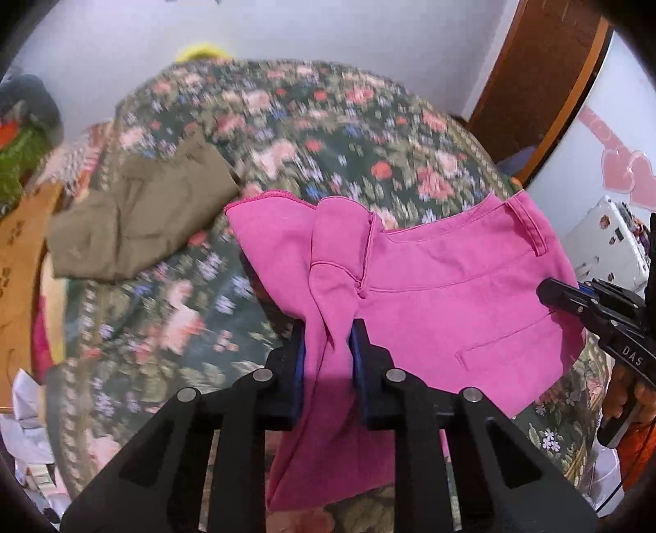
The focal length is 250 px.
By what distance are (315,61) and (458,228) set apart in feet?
1.963

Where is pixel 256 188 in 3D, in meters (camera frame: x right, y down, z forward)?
(-0.072, -0.075, 0.235)

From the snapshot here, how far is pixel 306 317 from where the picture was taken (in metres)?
0.108

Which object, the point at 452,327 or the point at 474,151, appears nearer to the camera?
the point at 452,327

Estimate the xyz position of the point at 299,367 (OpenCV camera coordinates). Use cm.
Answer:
(-1.1, 3.9, 8.9)

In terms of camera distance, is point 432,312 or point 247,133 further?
point 247,133

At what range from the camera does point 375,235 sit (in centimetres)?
14.4

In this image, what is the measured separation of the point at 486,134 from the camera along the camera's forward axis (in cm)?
165.7

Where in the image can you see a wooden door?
[541,74]

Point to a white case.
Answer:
(607, 242)

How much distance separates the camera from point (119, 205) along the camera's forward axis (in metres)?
0.265

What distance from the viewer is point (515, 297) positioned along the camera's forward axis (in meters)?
0.148

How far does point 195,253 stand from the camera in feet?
0.821

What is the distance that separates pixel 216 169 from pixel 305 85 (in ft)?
1.077

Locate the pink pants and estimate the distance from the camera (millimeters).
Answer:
[450, 295], 146 millimeters

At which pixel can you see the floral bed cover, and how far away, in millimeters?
[328,123], 332 millimeters

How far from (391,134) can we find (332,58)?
4.182ft

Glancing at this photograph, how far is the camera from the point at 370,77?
1.457 feet

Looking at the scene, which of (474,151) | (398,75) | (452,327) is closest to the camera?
(452,327)

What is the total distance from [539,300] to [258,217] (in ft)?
0.686

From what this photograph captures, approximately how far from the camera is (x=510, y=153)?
1508 millimetres
